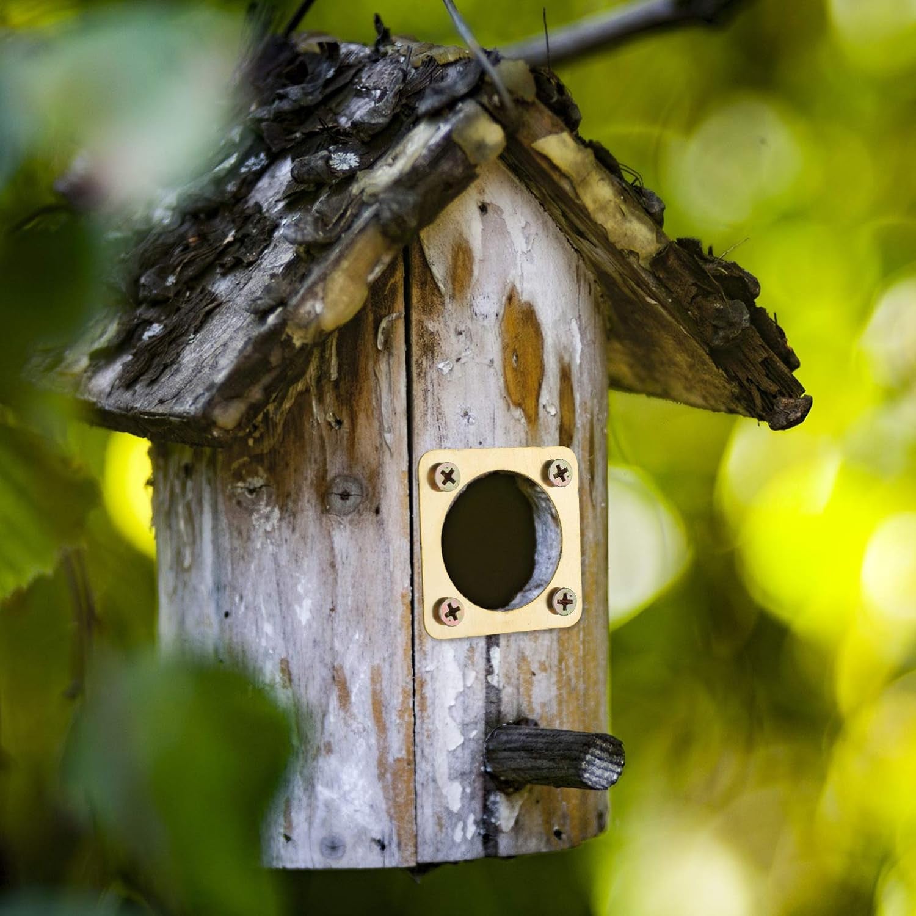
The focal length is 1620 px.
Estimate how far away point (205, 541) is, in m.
0.51
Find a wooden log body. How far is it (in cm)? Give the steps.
Position in the image: (357, 566)
Opposite edges: (352, 863), (483, 170)
Size in pixels = √((483 − 352)² + (863 − 170)²) = 705 px
Actual size ≈ 21.2 cm
Depth = focal length × actual size / size in pixels = 1620 × 21.2 / 705 = 48.7 cm
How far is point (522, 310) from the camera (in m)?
0.50
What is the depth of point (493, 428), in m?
0.49
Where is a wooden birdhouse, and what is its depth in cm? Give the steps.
Position in the image: (411, 436)
Opposite edges: (399, 38), (418, 859)
Size in pixels = √((418 − 399)² + (859 − 38)²) = 821 px
Actual size ≈ 24.6 cm
Depth = focal length × actual size / size in pixels = 1620 × 24.6 / 821 = 48.5 cm
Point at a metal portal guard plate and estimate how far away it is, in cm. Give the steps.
Position in the image: (438, 505)
Opposite edges: (494, 633), (504, 448)
Size in pixels = √((504 − 494)² + (633 − 448)²) = 185 px
Actual size ≈ 5.6 cm
Depth = focal length × actual size / size in pixels = 1620 × 5.6 / 185 = 49.0 cm
